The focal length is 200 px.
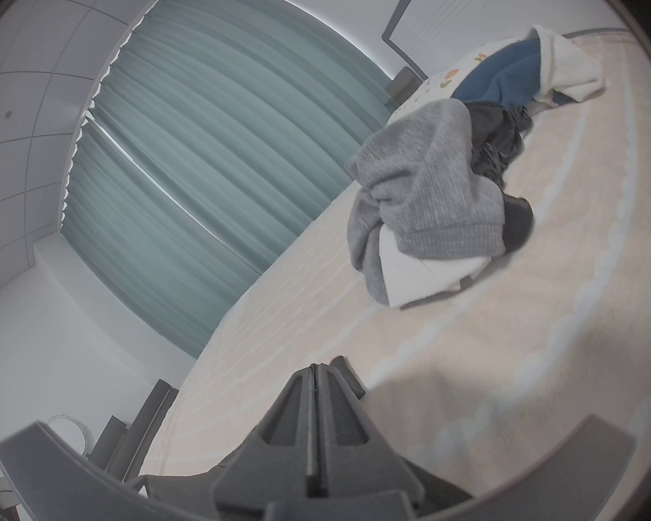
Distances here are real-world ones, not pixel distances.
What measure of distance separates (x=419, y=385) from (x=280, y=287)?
0.56 metres

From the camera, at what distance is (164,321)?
1.73 meters

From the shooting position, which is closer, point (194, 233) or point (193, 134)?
point (193, 134)

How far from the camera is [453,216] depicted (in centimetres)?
12.1

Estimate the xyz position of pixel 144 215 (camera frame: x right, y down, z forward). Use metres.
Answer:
(-1.542, -0.399, 1.291)

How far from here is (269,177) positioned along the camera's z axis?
4.217 ft

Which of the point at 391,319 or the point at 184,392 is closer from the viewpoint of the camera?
the point at 391,319

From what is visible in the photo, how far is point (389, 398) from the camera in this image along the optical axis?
131 mm

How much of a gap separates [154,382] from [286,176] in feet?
7.99

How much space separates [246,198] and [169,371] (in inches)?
82.21

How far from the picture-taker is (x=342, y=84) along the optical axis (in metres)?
1.06

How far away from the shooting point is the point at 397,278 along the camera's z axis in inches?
7.12

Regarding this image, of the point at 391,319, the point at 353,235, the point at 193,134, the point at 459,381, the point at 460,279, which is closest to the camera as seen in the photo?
the point at 459,381

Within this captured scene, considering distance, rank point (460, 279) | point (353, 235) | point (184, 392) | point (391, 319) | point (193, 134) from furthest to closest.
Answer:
point (193, 134) > point (184, 392) > point (353, 235) > point (391, 319) > point (460, 279)

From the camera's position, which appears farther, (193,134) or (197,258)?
(197,258)

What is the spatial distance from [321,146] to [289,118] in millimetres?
284

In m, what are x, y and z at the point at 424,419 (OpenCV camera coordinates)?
(0.067, 0.103, 0.101)

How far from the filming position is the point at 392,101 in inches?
43.99

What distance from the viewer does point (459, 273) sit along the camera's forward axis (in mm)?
134

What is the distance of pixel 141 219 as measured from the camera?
4.269ft

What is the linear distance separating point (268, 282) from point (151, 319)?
1.96m

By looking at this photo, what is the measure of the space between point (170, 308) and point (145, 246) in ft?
2.26

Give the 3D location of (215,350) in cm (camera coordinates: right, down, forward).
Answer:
(-47.2, 39.1, 73.9)
